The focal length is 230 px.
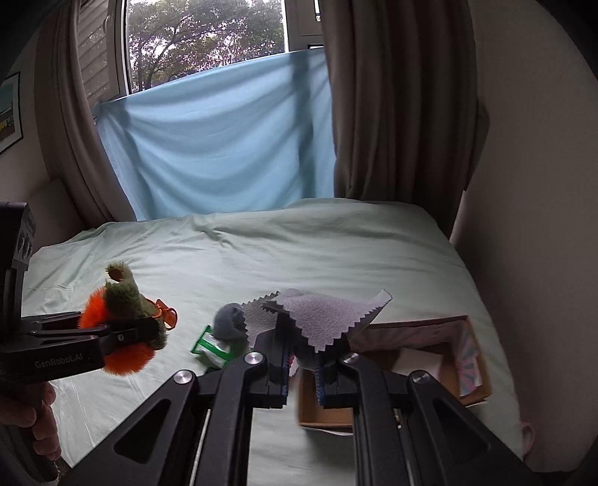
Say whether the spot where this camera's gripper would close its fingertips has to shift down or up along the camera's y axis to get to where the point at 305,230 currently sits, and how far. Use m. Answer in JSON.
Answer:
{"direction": "up", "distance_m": 0.106}

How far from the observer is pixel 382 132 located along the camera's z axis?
26.60 inches

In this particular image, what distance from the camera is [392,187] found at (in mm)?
805

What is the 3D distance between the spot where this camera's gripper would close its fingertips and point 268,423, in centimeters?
33.0

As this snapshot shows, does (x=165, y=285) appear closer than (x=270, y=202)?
Yes

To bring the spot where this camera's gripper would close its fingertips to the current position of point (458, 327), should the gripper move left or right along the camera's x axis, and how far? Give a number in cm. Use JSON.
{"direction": "right", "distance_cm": 30.7}

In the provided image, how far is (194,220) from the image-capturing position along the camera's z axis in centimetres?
81.6

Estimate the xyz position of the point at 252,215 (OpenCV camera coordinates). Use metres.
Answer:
(-0.158, -0.126, 0.752)

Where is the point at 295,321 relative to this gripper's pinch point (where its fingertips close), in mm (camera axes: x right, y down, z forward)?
(-3, -6, -29)

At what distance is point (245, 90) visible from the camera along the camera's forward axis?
0.744m

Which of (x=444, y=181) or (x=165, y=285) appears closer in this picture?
(x=165, y=285)

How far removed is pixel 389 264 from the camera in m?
0.584

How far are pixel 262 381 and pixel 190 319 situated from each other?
0.517m

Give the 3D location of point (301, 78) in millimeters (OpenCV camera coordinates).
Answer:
(4, -689, 714)

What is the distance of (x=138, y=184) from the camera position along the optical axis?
3.303 feet

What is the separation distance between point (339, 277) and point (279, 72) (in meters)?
0.806

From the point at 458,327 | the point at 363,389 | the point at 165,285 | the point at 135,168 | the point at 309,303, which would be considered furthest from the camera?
the point at 135,168

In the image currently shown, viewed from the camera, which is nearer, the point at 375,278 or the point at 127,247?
the point at 375,278

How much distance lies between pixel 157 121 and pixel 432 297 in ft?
4.179

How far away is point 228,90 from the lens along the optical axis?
74.0cm

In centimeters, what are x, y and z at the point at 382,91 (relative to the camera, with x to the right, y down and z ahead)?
(27.2, -53.2, 58.2)

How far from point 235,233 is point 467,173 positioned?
0.885 m

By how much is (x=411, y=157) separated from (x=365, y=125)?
22.0 centimetres

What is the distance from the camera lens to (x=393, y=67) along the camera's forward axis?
1.758ft

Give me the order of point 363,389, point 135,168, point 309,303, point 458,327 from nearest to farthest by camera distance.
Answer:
point 363,389, point 309,303, point 458,327, point 135,168

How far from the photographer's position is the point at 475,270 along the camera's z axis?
2.249 ft

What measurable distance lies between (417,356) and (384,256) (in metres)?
0.302
